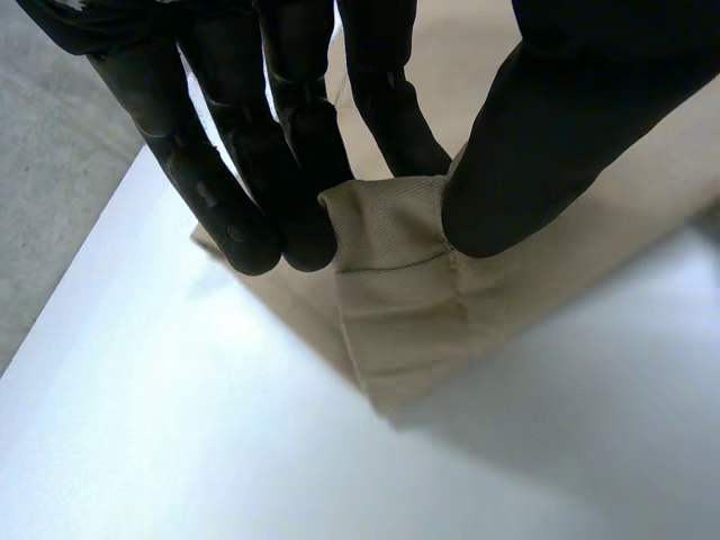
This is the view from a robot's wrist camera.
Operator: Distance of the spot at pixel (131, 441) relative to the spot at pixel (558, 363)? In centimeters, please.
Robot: Roughly 27.8cm
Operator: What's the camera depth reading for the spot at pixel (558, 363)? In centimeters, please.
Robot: Roughly 16.9cm
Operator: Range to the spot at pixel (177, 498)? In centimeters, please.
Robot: Roughly 25.1cm
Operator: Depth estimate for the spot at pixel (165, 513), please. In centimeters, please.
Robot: Roughly 25.2cm
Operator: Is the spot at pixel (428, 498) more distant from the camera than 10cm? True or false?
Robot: True
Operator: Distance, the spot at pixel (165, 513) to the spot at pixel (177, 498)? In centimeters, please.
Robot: Roughly 1.1cm
